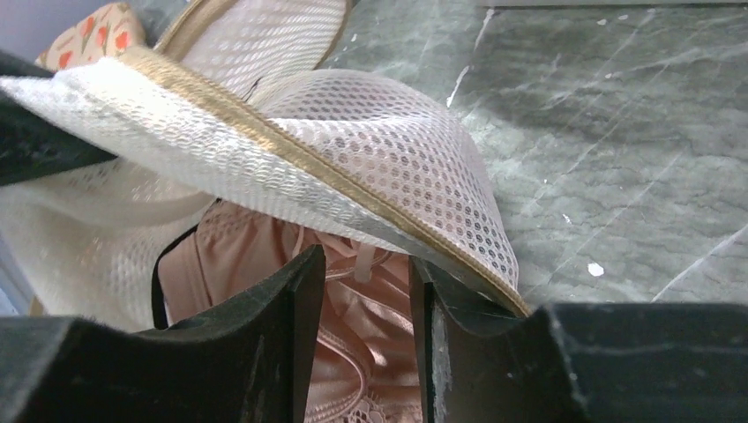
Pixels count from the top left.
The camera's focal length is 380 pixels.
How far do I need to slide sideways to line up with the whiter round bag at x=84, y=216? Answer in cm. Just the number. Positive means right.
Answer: -8.3
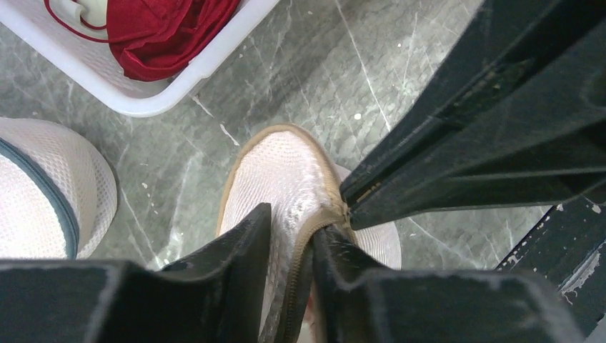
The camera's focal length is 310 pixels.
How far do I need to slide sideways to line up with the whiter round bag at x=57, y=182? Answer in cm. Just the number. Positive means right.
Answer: -16.9
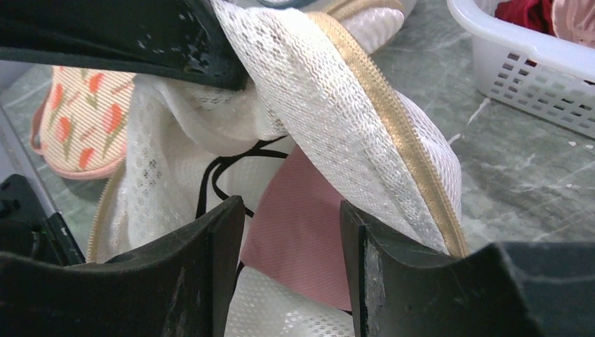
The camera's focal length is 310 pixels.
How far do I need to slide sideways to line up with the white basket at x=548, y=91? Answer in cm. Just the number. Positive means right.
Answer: 16.8
